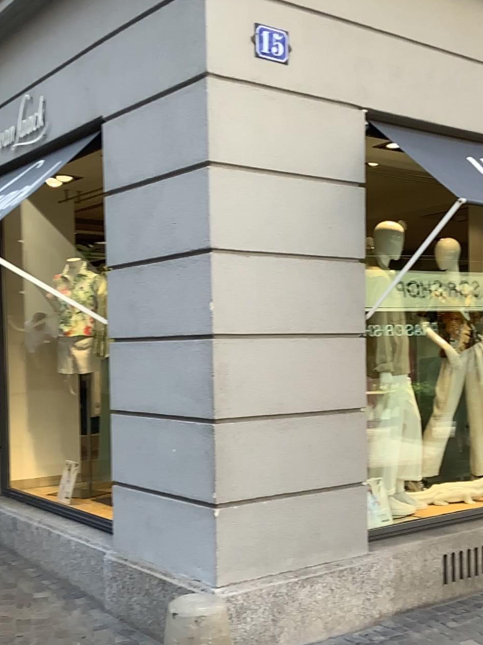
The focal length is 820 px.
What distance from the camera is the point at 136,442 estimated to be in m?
4.46

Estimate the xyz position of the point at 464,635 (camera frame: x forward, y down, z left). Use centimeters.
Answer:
(415, 163, -116)

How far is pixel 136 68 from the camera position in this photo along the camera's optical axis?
442cm

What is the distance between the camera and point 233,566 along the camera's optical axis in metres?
3.93

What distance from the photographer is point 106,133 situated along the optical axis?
15.5 feet

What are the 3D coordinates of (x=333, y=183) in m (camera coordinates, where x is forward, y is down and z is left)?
(4.35, -0.73, -0.48)

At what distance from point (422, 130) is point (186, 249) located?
1592mm

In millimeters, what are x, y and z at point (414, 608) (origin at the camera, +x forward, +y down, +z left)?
(4556, 1627, -983)

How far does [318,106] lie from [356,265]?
0.84 meters

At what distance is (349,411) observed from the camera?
4.37 meters

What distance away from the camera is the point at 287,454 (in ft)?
13.5

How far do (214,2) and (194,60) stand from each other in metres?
0.29

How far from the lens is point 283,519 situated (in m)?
4.11

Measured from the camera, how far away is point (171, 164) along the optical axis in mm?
4127

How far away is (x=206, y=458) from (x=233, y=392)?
1.11 ft

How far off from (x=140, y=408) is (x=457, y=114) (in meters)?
2.44

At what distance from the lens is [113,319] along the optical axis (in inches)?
184
